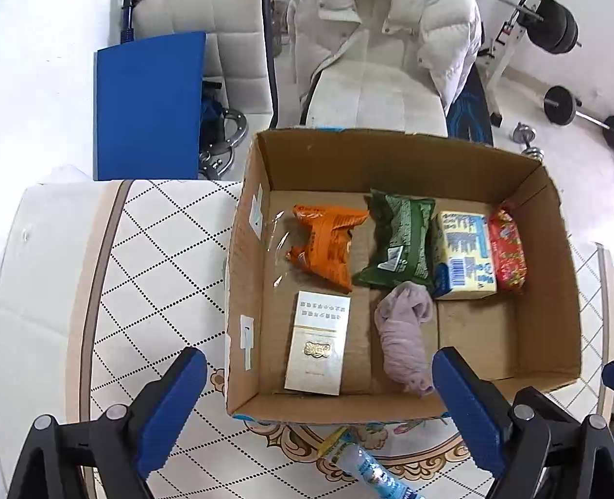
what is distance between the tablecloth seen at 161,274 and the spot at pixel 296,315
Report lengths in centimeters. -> 18.5 cm
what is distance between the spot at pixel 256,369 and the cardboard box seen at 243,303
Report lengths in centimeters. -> 8.4 cm
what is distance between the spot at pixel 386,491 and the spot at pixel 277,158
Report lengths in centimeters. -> 39.0 cm
